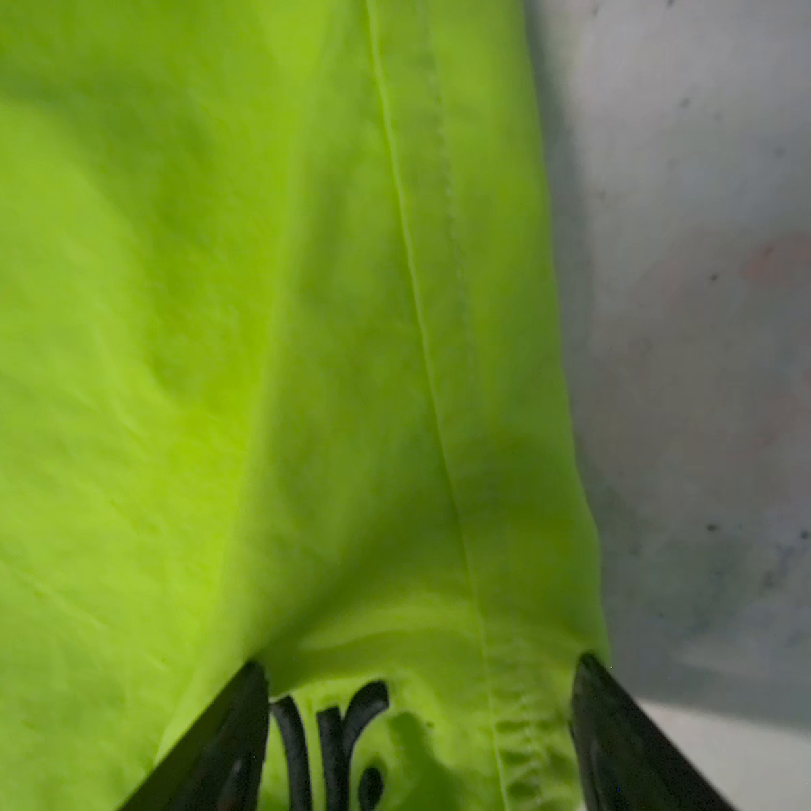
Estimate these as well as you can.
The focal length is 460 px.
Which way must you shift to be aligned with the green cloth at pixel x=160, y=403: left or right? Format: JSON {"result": "left"}
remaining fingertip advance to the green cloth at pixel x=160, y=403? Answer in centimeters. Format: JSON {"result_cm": 2.4}
